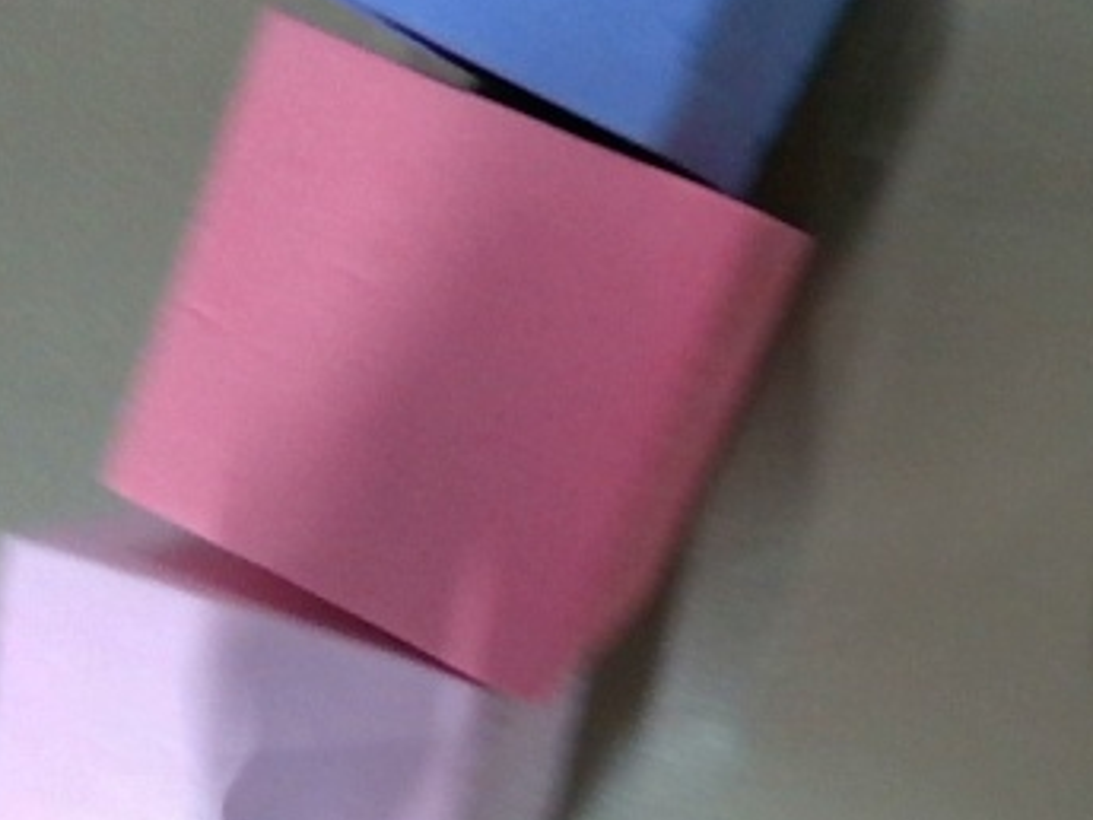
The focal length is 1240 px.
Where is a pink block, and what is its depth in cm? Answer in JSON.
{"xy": [459, 348], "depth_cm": 13.8}
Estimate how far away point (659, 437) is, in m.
0.135
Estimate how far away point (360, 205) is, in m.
0.138
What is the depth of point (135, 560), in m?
0.146
